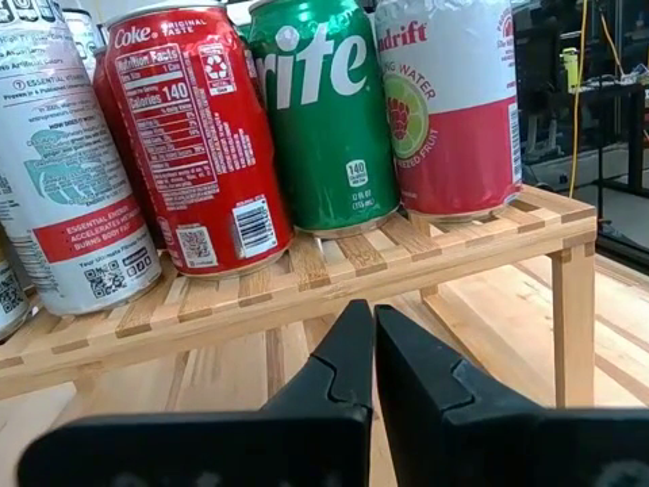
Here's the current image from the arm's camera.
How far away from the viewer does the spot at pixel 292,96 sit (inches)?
8.3 in
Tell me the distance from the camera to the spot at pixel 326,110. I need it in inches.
8.3 in
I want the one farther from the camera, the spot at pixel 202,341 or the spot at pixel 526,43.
the spot at pixel 526,43
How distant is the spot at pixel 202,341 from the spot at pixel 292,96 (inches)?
4.8 in
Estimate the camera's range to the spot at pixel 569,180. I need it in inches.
131.8 in
